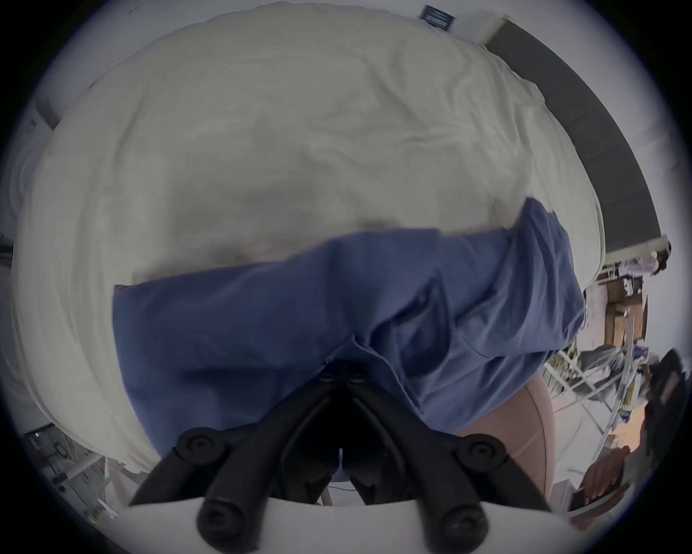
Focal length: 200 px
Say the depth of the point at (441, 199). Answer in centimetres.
Approx. 14.5 centimeters.
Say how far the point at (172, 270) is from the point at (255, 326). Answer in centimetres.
Approx. 6.9 centimeters.
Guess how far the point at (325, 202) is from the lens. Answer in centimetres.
Approx. 12.2 centimeters.
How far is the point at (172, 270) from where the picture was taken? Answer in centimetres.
Approx. 9.7 centimeters.
